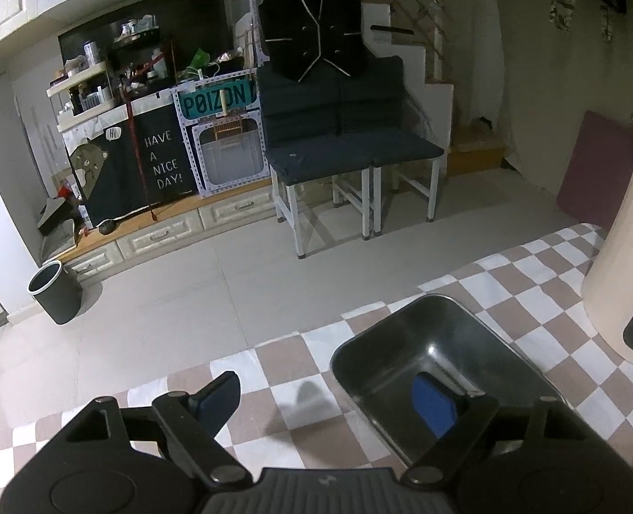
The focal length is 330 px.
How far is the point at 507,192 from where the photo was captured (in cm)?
203.9

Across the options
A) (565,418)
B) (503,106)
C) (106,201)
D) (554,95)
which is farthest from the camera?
(503,106)

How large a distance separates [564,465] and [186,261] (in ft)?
5.865

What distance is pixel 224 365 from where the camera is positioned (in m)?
0.247

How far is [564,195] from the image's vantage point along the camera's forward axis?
1.852m

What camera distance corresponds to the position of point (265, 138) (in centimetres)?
155.5

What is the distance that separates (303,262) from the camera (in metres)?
1.577

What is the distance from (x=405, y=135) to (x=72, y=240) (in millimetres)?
1899

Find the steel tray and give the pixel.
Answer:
[438, 367]

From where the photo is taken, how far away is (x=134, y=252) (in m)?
1.633

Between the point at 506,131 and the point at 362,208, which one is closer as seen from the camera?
the point at 362,208

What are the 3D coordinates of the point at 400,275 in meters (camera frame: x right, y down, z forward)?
(0.372, 0.080, 1.460)

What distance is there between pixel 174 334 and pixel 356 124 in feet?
4.357

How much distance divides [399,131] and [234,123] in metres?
0.855

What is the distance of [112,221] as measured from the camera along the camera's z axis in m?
1.545

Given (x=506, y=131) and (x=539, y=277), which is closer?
(x=539, y=277)

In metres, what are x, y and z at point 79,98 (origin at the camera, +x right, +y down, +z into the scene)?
(-1.148, -0.822, 1.192)

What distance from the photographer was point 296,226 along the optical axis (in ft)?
4.999
